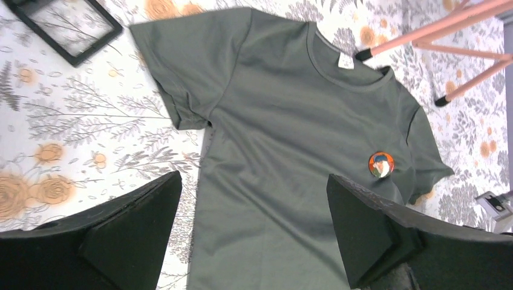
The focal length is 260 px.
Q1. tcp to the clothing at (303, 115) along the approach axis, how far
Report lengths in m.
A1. 0.215 m along the approach axis.

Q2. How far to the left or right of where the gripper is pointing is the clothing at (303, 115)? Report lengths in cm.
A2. Roughly 7.3 cm right for the clothing at (303, 115).

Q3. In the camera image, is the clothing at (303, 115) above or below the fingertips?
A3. The clothing at (303, 115) appears above the fingertips in the camera image.

